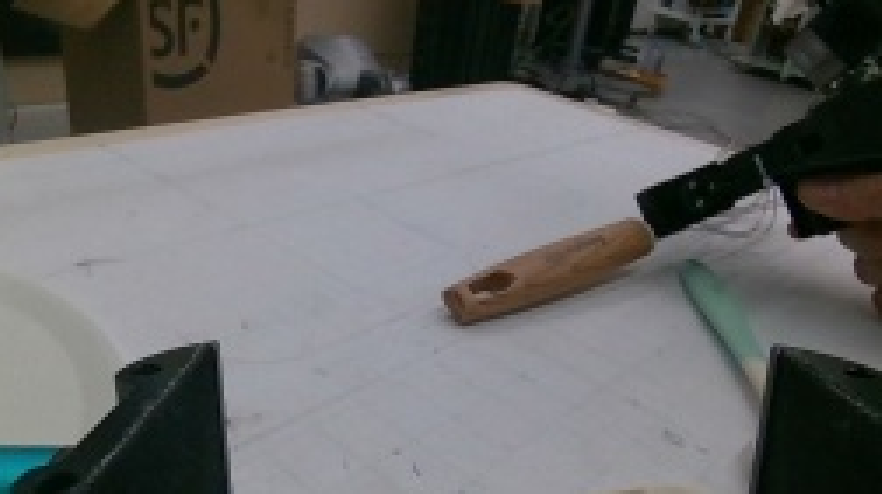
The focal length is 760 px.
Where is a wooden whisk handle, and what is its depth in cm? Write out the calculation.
Position in the image: (554, 268)
Edge pixels: (540, 245), (558, 299)
Size in the image = √((558 − 540)² + (299 − 245)²) = 57 px
Real size ≈ 2.4 cm
Distance from the camera = focal length × real size / size in the image = 760 × 2.4 / 57 = 32.0 cm
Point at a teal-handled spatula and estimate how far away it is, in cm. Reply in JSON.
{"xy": [729, 320], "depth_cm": 32.6}
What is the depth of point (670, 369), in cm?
29.6
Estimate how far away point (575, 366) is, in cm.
28.9
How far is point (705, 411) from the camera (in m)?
0.275
